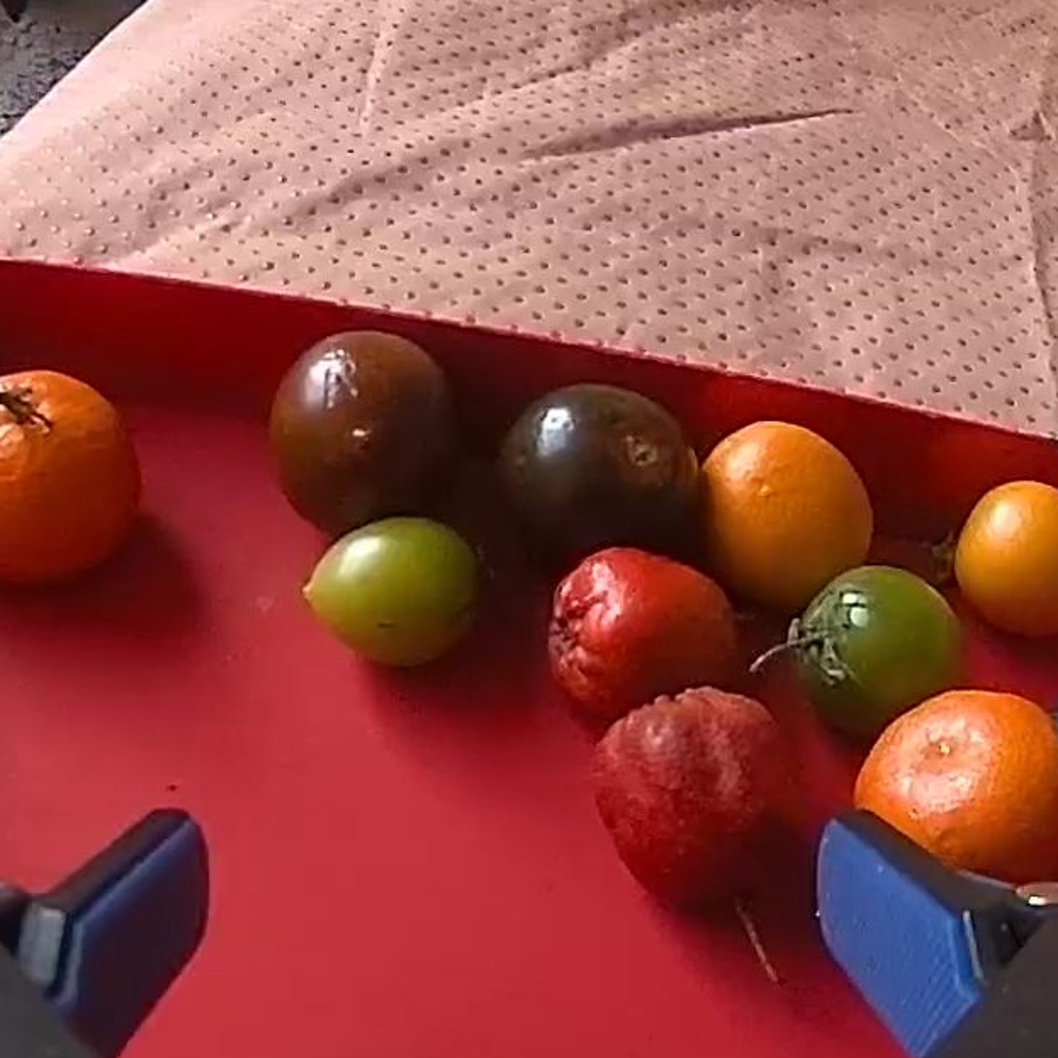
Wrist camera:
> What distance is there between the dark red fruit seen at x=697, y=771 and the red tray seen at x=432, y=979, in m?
roughly 0.053 metres
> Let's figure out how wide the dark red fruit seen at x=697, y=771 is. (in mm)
roughly 31 millimetres
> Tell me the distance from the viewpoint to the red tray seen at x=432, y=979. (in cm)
roughly 19.0 centimetres
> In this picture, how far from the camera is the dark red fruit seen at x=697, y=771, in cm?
roughly 18.8 centimetres
